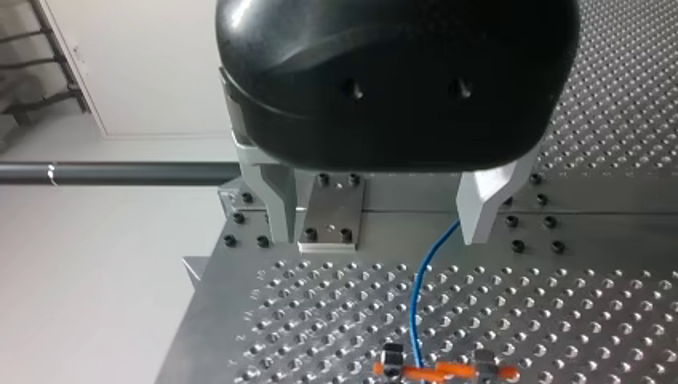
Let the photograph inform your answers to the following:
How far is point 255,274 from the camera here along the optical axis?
393mm

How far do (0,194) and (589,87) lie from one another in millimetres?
1893

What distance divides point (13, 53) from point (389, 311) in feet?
7.052

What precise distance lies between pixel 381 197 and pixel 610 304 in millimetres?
204

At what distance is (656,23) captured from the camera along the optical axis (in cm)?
72.0

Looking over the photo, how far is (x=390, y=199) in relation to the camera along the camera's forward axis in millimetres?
454

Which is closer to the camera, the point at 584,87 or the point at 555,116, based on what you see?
the point at 555,116

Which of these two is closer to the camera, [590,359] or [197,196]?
[590,359]

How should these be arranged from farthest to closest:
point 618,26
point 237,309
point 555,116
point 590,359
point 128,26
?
point 128,26 → point 618,26 → point 555,116 → point 237,309 → point 590,359

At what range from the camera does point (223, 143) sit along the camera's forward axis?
1.835 metres

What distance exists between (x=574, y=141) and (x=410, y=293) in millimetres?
268

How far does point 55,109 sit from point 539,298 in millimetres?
2277

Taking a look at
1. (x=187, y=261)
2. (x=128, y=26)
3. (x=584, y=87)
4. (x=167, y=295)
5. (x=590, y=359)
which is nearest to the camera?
(x=590, y=359)

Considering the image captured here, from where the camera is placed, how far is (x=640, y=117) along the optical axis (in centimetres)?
52.7

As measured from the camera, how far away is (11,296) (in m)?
1.361

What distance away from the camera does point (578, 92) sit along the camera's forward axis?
58.1 cm

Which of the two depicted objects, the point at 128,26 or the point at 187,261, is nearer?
the point at 187,261

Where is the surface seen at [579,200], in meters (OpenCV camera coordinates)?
(0.208, -0.006, 0.433)

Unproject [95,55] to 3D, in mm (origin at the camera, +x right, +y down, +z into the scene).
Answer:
(-855, -521, 1673)

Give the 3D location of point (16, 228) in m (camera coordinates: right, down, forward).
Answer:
(-1.062, 0.068, 1.579)

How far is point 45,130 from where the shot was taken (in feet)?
6.627

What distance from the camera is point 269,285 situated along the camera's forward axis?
0.383m

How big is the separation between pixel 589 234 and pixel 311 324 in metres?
0.238
